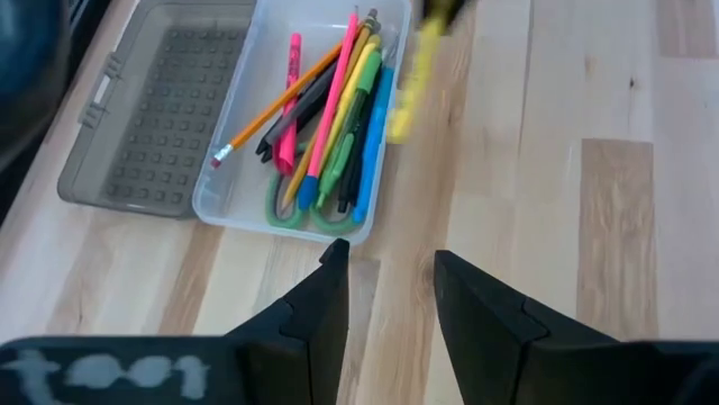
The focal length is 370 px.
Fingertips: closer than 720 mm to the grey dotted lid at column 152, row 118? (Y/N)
Y
